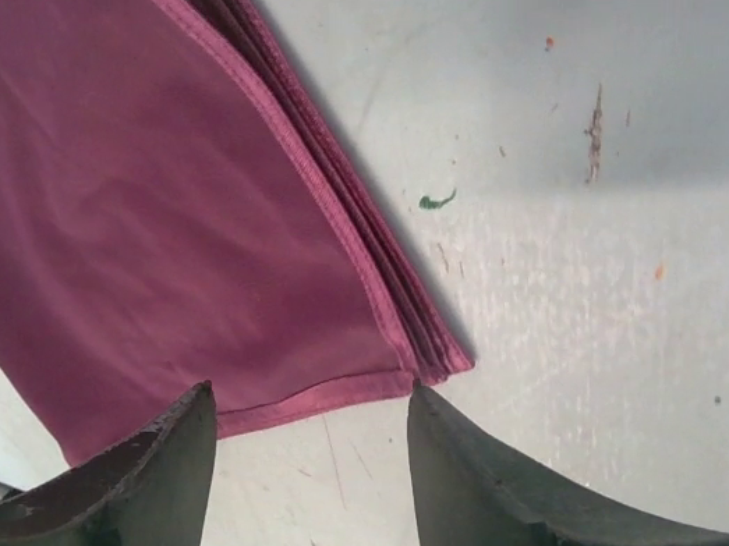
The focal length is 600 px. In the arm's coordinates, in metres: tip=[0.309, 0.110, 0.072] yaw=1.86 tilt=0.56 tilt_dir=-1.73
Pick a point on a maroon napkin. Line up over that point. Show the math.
Maroon napkin: pixel (80, 137)
Where the gripper would land: (409, 273)
Gap right in the picture ≈ -0.135 m
Gap up in the picture ≈ 0.021 m
Picture right, in the arm's axes = (cos(yaw), sin(yaw)) = (cos(1.86), sin(1.86)) = (-0.285, 0.958)
Picture up, in the arm's axes = (-sin(yaw), cos(yaw)) = (-0.958, -0.285)
Move = gap right × picture right + gap up × picture up = -0.135 × (-0.285, 0.958) + 0.021 × (-0.958, -0.285) = (0.018, -0.135) m
Goal = tip + move = (0.309, 0.110) + (0.018, -0.135) = (0.327, -0.025) m
Length of the move = √(0.018² + (-0.135)²) = 0.136 m
Lined up before moving (within 0.02 m)? 0.136 ≥ 0.02, so no
